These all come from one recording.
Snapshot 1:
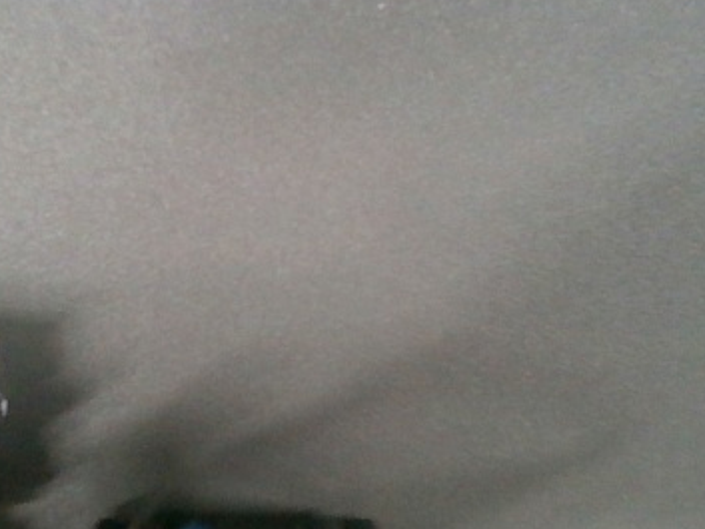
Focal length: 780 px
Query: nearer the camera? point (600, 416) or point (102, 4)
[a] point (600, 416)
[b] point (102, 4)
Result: [b]
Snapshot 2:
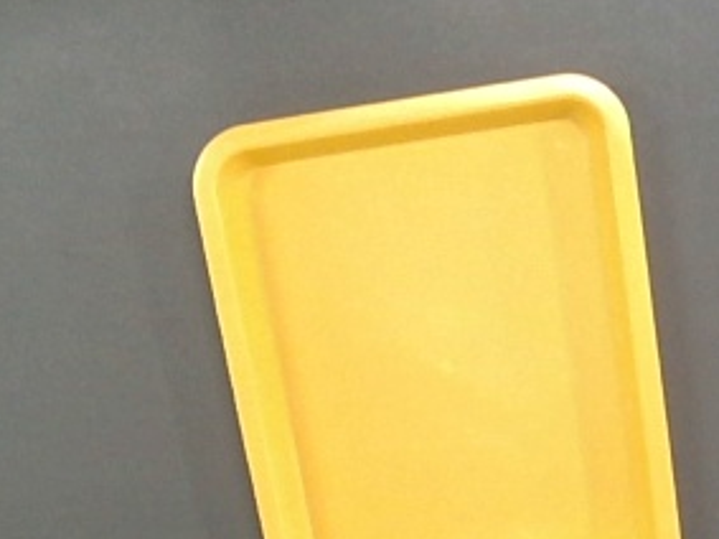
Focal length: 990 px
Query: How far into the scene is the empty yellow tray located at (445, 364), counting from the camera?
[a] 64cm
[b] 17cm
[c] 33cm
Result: [a]
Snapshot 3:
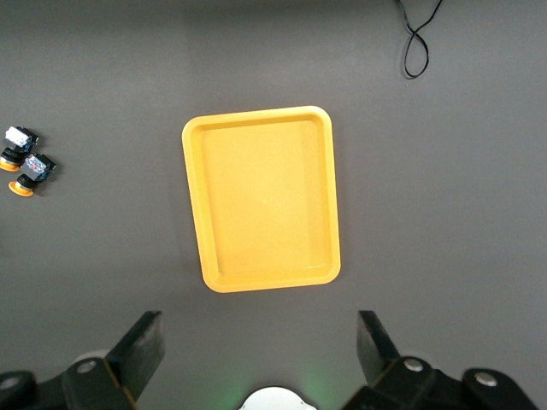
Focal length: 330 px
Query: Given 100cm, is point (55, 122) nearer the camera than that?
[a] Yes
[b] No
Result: [a]
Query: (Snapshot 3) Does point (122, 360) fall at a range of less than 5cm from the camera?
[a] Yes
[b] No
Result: [b]
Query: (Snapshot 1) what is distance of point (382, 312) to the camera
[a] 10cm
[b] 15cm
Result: [b]
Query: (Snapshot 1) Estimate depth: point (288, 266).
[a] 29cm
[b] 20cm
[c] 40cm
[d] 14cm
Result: [d]
